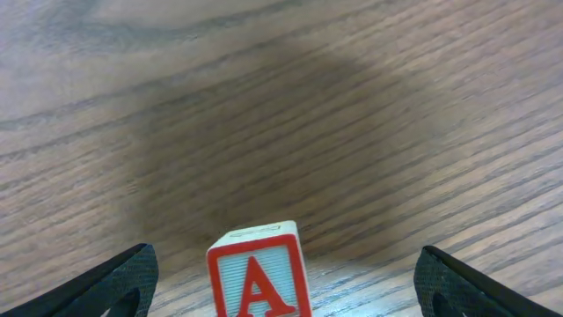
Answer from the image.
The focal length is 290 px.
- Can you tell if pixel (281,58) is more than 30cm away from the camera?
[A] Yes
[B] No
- B
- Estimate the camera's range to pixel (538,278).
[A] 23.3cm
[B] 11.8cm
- B
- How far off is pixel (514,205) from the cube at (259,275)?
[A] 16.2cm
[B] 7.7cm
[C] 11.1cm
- C
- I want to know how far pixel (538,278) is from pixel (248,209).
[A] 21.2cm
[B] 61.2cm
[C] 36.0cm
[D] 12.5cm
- D
